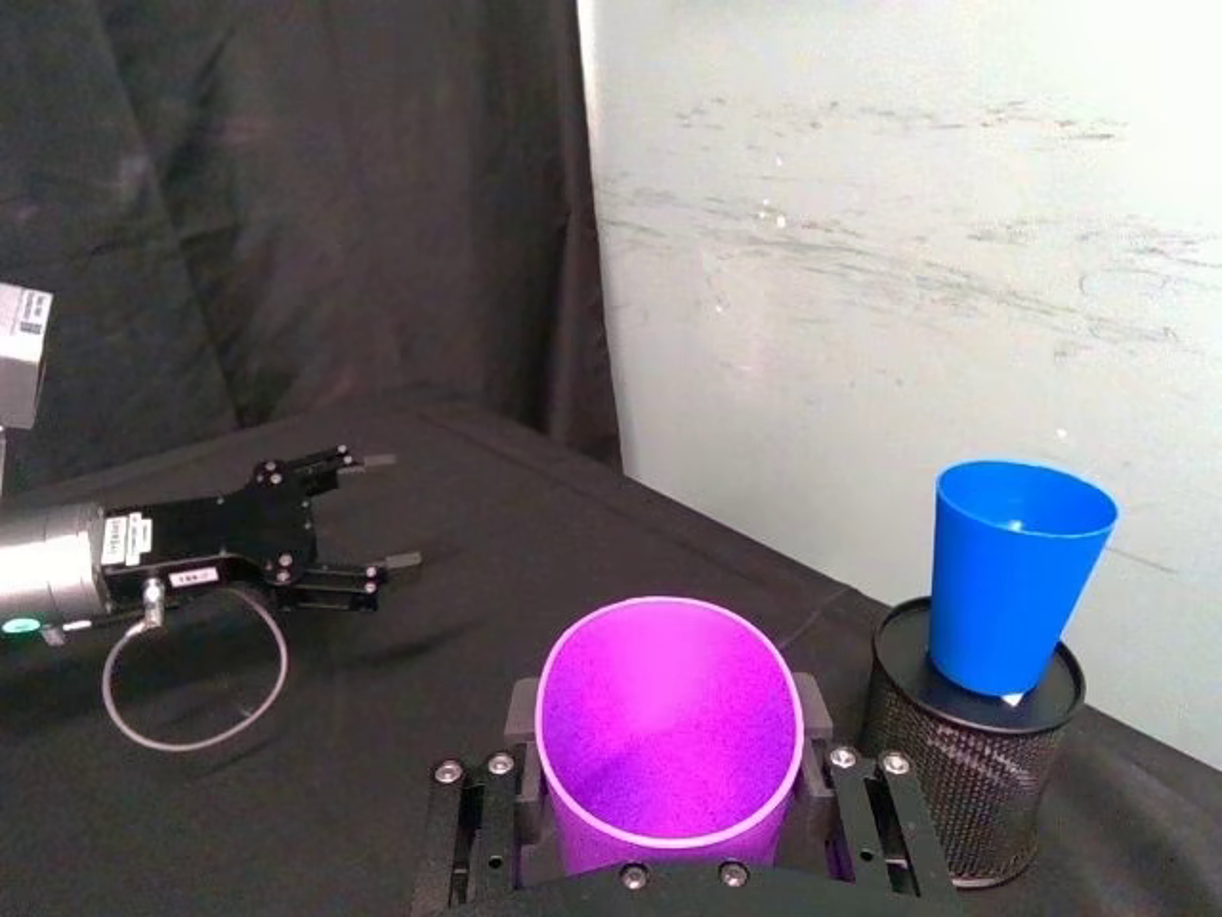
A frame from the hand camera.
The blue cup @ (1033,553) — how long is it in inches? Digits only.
3.7

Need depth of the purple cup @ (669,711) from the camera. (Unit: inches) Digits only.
6.8

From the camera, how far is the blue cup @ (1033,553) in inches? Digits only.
10.4

